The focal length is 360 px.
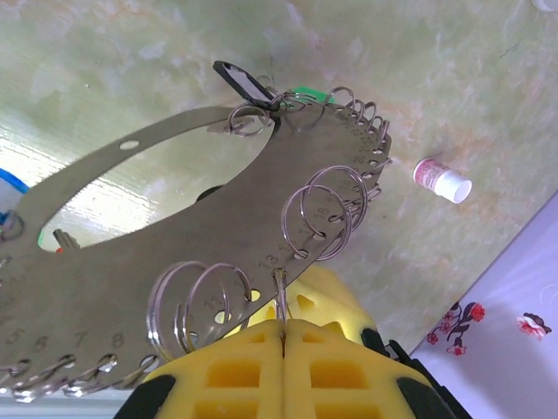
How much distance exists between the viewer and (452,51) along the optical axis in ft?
1.014

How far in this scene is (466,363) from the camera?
62.1 cm

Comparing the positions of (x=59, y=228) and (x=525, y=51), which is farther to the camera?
(x=525, y=51)

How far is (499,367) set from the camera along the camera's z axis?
0.590 metres

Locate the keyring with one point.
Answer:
(178, 326)

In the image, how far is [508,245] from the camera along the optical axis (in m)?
0.644

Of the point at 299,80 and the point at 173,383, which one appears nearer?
the point at 173,383

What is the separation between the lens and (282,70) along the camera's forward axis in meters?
0.240

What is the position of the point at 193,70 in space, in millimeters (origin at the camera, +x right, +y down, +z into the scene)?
(-52, -84, 212)

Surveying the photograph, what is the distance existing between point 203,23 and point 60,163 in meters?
0.115

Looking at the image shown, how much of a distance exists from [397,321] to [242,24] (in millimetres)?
482

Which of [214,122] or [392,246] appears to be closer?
[214,122]

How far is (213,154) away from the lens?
0.811 ft

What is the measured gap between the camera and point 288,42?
232 millimetres

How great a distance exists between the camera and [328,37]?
0.801 feet

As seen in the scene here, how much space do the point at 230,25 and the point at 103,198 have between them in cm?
13.3

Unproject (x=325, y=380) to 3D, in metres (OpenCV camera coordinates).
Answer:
(0.010, 0.035, 0.073)
